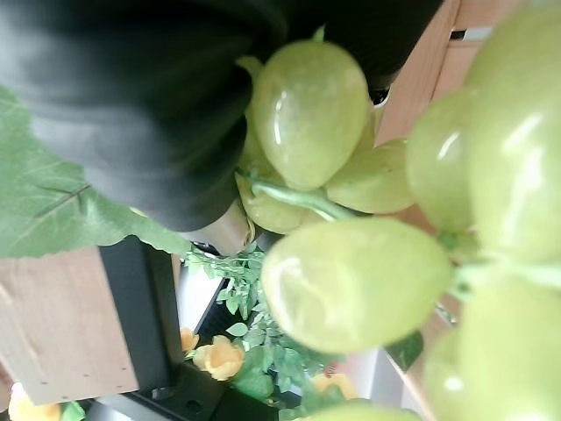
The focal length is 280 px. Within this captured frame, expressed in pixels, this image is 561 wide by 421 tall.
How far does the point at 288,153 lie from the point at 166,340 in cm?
10.9

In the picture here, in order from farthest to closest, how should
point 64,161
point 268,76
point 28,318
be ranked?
point 28,318 → point 64,161 → point 268,76

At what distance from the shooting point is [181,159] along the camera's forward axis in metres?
0.060

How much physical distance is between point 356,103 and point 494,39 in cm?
2.6

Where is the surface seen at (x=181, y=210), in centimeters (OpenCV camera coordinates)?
(-2.3, -0.4, 7.5)

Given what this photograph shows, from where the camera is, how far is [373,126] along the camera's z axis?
82 mm

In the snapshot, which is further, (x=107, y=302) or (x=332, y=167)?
(x=107, y=302)

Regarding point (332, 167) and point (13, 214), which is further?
point (13, 214)

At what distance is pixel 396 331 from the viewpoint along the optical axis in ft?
0.204

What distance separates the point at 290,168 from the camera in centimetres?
7.1

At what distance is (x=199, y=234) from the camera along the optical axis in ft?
0.300

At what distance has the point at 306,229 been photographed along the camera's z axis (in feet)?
0.239

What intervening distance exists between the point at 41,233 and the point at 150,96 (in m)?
0.091

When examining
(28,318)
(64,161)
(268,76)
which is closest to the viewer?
(268,76)

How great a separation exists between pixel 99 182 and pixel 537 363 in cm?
9.2

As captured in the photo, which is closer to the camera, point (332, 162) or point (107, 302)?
point (332, 162)

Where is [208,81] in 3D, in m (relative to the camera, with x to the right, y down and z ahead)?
(-0.012, -0.029, 0.056)

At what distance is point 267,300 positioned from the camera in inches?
3.10

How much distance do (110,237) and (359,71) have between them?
0.104m

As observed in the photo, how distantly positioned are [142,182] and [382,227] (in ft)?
0.185

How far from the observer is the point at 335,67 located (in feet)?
0.199

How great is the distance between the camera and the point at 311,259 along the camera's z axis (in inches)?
2.65

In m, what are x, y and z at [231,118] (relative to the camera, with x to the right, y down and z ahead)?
(-0.008, -0.024, 0.063)
